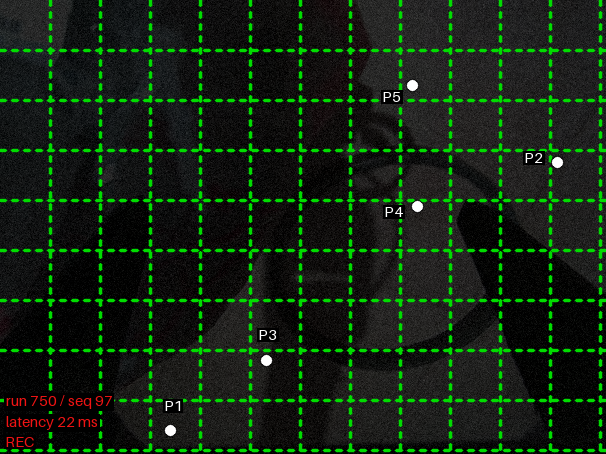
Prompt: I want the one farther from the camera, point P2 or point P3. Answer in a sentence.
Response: Of point P2 and point P3, the one sitting further away is point P3.

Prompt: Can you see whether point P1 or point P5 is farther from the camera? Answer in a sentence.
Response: In this photo, of point P1 and point P5, the more distant one is point P1.

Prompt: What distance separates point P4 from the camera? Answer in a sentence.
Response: Relative to the camera, point P4 sits at a depth of 41.7 centimeters.

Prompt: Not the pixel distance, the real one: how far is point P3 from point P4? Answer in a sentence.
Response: The distance of point P3 from point P4 is about 25.8 centimeters.

